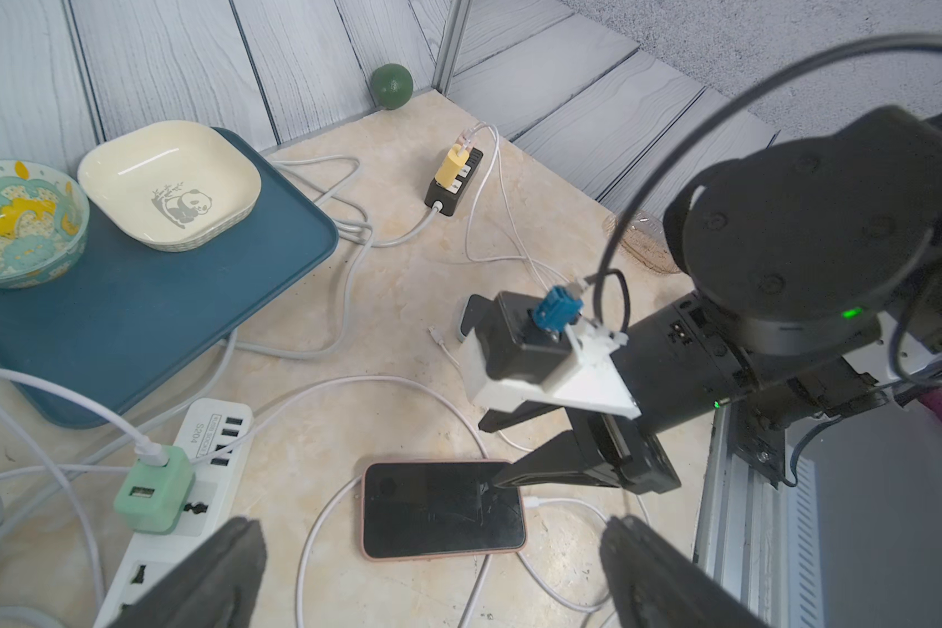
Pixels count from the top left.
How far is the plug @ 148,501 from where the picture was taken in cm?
22
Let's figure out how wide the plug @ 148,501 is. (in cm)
4
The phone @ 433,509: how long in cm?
15
